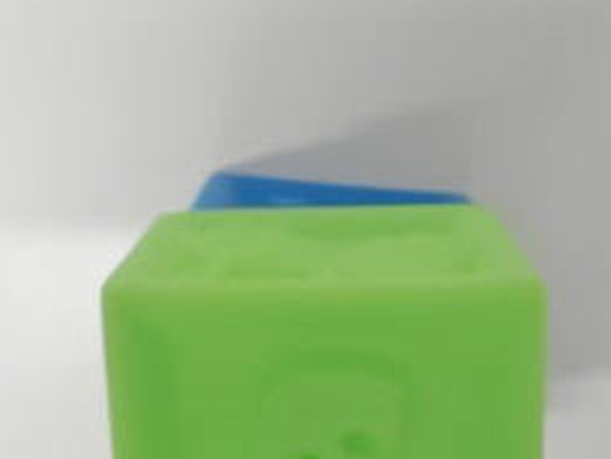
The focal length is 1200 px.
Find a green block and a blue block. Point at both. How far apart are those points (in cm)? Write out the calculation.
Green block: pixel (326, 374), depth ≈ 15.0 cm
Blue block: pixel (227, 191), depth ≈ 23.8 cm
Gap in the image plane ≈ 4.1 cm
Depth gap = 23.8 - 15.0 = 8.8 cm
Total distance = sqrt(gap in the image plane^2 + depth gap^2) = sqrt(4.1^2 + 8.8^2) = 9.7 cm
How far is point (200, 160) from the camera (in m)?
0.244
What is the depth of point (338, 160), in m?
0.243
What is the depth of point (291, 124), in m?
0.241
